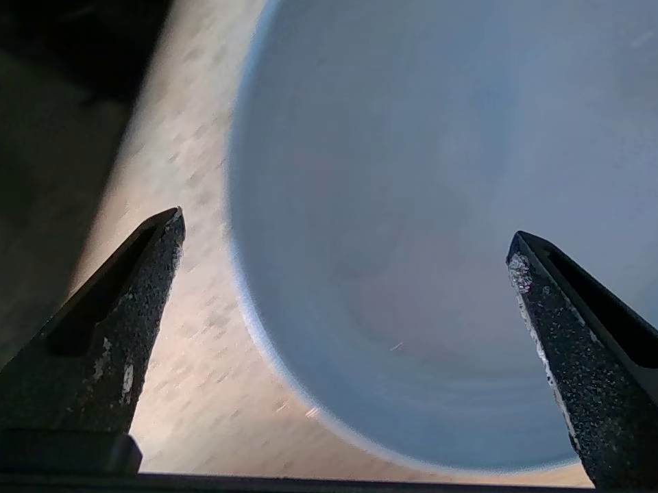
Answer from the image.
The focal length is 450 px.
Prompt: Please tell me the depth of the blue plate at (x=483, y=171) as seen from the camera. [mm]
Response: The camera is 155 millimetres from the blue plate at (x=483, y=171).

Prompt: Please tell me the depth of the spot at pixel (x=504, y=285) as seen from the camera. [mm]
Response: The camera is 172 millimetres from the spot at pixel (x=504, y=285).

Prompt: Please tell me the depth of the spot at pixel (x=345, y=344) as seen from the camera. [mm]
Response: The camera is 159 millimetres from the spot at pixel (x=345, y=344).

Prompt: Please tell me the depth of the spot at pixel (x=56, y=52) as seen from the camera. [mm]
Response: The camera is 114 millimetres from the spot at pixel (x=56, y=52).

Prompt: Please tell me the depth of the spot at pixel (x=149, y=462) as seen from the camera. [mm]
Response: The camera is 158 millimetres from the spot at pixel (x=149, y=462).

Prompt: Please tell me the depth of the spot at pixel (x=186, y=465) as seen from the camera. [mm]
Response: The camera is 161 millimetres from the spot at pixel (x=186, y=465).

